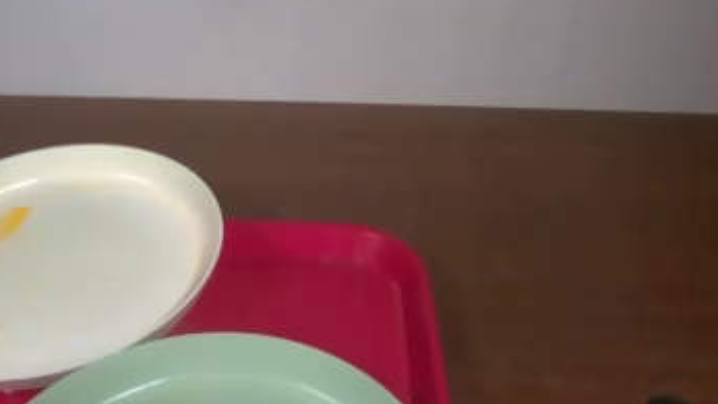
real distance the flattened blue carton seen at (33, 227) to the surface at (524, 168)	Not in frame
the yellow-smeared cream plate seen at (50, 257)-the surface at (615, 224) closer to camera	The yellow-smeared cream plate seen at (50, 257)
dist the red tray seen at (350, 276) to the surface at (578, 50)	34.5 cm
